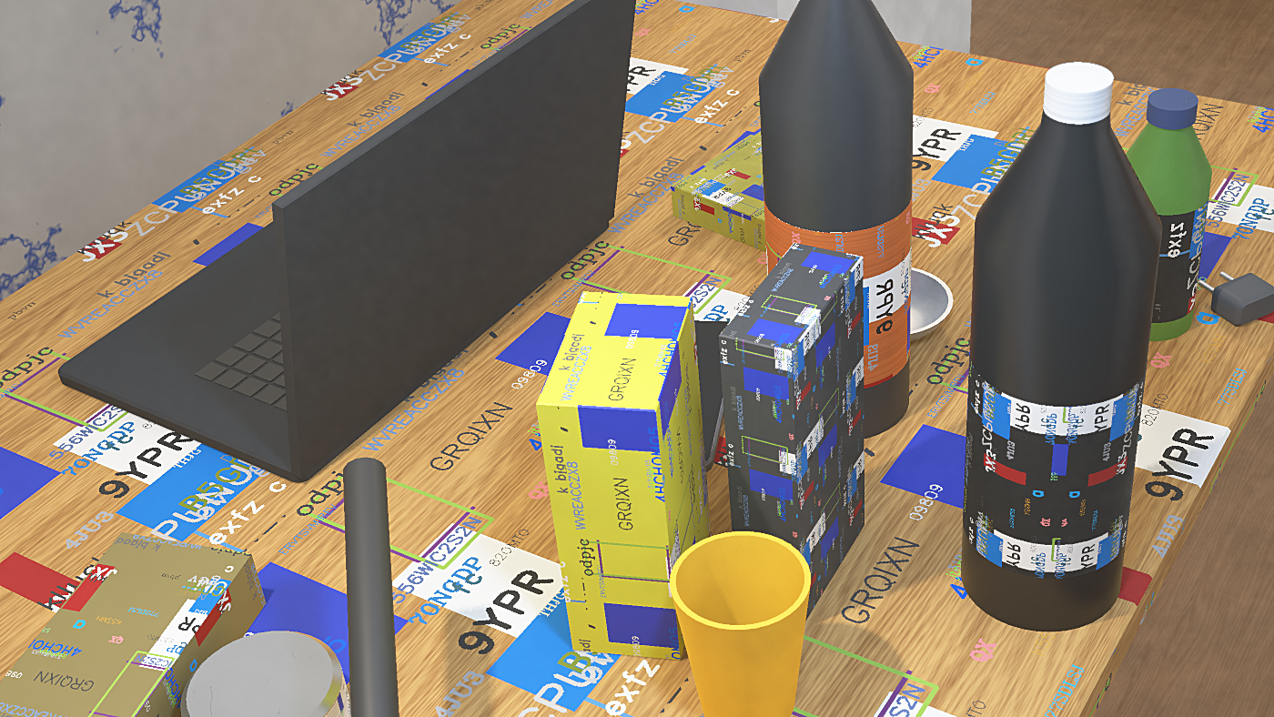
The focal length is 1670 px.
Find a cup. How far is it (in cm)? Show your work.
Location: (743, 596)
Opposite edges: (680, 624), (804, 624)
Span in the image = 804 - 680 = 124 px
Real span ≈ 6.1 cm
Distance from the camera = focal length · real span / span in the image = 1670 · 6.1 / 124 = 82.2 cm
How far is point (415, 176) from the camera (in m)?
1.01
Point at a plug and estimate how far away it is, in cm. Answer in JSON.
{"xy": [1241, 297], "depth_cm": 110.4}
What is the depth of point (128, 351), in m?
1.18
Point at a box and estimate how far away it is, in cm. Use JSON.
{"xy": [799, 408], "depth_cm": 84.2}
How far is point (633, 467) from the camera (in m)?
0.84
